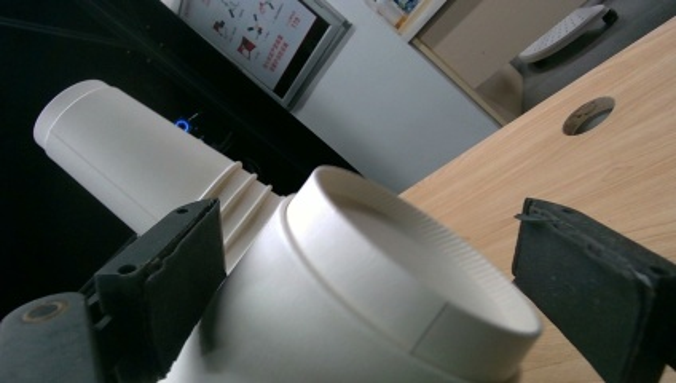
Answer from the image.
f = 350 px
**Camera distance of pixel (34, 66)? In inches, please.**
Roughly 50.2 in.

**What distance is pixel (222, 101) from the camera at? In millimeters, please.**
Roughly 1612 mm.

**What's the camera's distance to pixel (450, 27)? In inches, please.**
Roughly 54.4 in.

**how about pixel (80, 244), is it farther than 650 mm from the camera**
Yes.

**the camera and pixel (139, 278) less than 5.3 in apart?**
Yes.

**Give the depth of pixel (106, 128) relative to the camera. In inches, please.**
Roughly 8.4 in.

